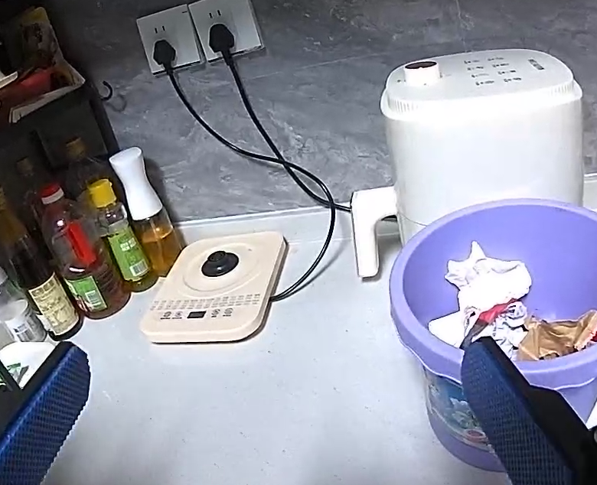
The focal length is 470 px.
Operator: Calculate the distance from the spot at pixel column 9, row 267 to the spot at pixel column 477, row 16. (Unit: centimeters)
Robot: They're about 76.2cm apart.
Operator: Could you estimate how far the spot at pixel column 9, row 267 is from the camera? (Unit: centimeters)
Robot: About 63.2cm from the camera.
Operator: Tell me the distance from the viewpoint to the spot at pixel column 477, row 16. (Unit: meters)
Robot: Maybe 0.512m.
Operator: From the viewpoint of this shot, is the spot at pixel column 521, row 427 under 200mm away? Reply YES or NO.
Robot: YES.
